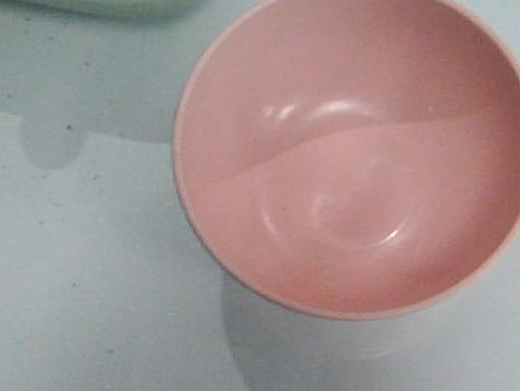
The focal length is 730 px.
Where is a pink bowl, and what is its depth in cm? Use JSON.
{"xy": [355, 143], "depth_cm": 31.8}
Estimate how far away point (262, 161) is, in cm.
31.1
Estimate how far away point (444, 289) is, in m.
0.26
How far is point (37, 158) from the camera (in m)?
0.34
